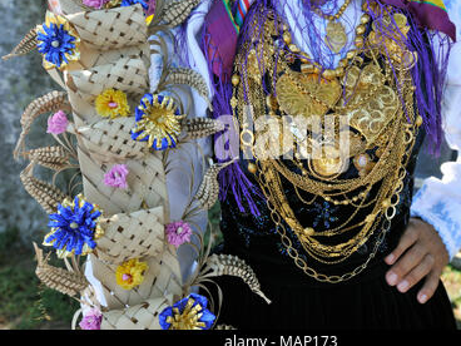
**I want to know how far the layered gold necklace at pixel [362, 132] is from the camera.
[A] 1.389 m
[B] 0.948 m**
[B] 0.948 m

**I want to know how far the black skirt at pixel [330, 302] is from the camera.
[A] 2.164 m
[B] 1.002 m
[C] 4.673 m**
[B] 1.002 m

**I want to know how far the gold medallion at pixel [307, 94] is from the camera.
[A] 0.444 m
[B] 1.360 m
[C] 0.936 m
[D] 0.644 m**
[C] 0.936 m

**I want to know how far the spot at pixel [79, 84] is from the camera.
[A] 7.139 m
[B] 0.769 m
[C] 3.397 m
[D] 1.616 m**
[B] 0.769 m

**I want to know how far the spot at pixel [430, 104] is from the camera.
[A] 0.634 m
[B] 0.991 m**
[B] 0.991 m

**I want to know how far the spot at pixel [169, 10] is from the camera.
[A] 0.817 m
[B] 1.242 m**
[A] 0.817 m

